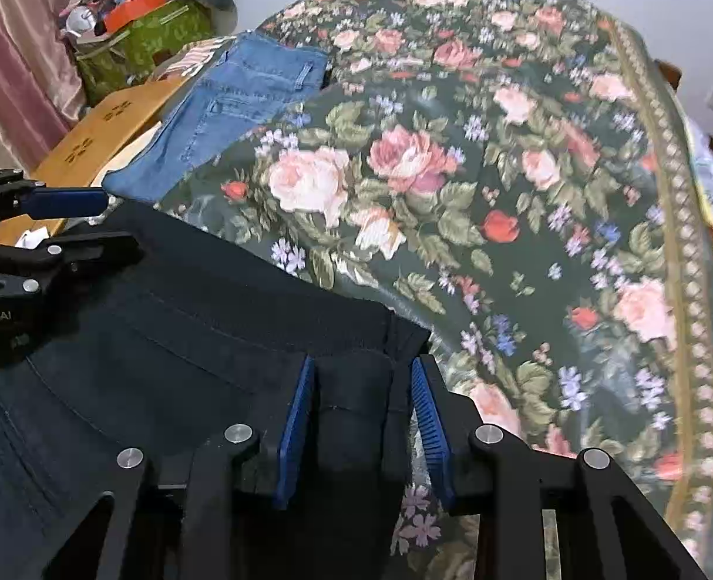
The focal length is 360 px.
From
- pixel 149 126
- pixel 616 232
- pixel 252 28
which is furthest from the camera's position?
pixel 252 28

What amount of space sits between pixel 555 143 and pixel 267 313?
263 mm

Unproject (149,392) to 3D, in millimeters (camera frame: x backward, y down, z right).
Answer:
(-128, 43, -85)

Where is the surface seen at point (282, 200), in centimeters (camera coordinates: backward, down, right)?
(-20.9, -5.3, -4.4)

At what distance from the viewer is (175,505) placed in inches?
2.44

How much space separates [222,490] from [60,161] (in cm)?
84.7

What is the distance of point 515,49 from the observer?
0.36 m

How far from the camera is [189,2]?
3.553 ft

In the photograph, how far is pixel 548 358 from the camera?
0.681 ft

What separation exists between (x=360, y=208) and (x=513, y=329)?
0.12m

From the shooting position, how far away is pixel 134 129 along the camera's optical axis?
1.774 ft

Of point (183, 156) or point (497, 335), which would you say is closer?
point (497, 335)

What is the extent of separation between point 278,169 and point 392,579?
22.4cm

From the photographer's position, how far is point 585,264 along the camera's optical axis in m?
0.23

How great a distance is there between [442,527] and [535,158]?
0.26 metres

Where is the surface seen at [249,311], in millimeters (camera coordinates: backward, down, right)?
(-152, 9, -46)

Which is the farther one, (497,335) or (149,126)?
(149,126)

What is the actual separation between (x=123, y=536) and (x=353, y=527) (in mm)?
72

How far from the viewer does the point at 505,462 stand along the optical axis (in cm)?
6.6

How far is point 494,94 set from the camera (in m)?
0.27

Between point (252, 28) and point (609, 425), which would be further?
point (252, 28)

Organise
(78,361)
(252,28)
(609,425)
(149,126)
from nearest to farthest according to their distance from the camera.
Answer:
(78,361)
(609,425)
(149,126)
(252,28)

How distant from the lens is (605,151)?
0.27 m
